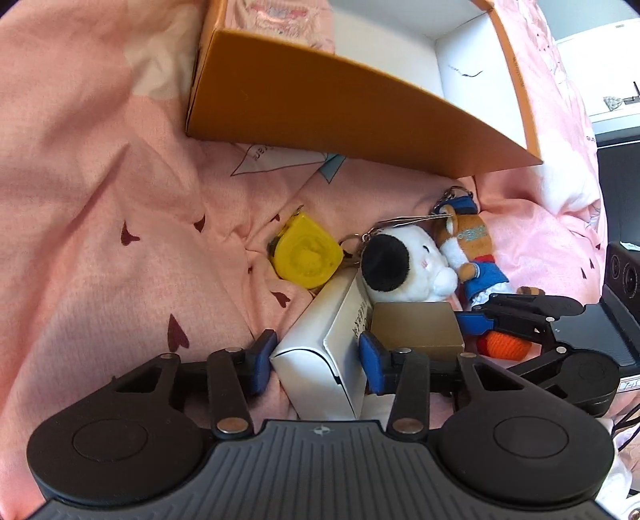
> How far off is point 547,230 from the pink bed at pixel 100,180? Use a full sentence.
The pink bed at pixel 100,180 and point 547,230 are 43.6cm apart.
> Find out if the white box at pixel 320,352 is farther than 30cm from the camera
Answer yes or no.
no
> Which of these two is further from the camera: the pink bed at pixel 100,180, point 536,58? Use a full sentence.
Between point 536,58 and the pink bed at pixel 100,180, the one that lies farther from the camera is point 536,58.
> Would you say the yellow tape at pixel 305,258 or point 497,214 is farther from the camera? Use a full sentence.
Out of the yellow tape at pixel 305,258 and point 497,214, the one further from the camera is point 497,214.
